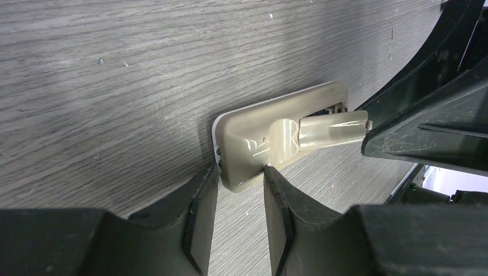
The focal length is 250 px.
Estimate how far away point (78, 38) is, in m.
0.095
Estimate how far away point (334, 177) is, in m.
0.267
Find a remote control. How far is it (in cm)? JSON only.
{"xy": [254, 146], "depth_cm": 14.4}
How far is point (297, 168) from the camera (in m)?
0.216
